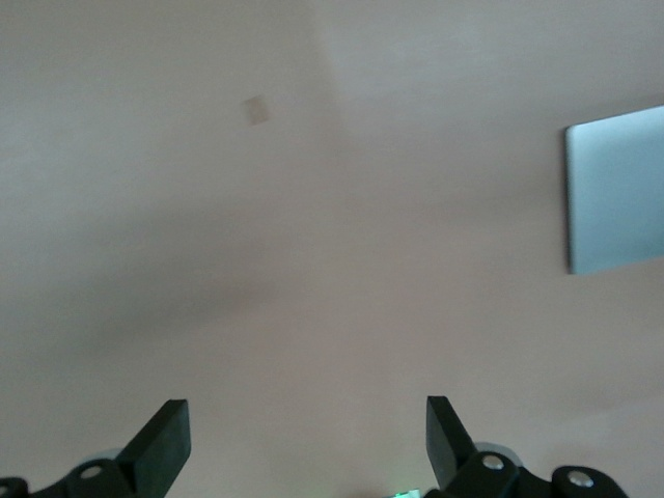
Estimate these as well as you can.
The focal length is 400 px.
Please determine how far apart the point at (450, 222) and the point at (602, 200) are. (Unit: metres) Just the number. 0.212
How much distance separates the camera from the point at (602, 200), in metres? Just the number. 0.545
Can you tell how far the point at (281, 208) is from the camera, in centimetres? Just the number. 51.1
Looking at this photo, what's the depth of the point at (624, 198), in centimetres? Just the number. 54.7
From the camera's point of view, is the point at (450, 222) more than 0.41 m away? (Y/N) Y
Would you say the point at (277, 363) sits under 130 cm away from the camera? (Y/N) Y
